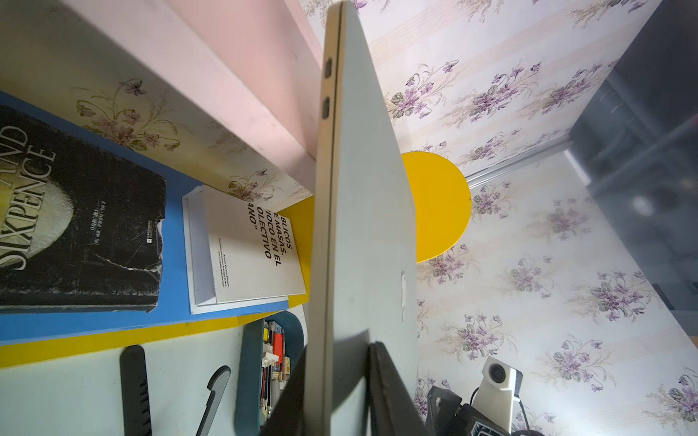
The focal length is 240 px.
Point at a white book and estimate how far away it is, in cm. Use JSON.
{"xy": [252, 257], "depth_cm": 38.2}
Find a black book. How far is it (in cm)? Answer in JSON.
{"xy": [75, 227], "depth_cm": 21.6}
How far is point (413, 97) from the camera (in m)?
0.450
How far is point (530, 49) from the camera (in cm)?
43.0
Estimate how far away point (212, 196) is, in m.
0.349
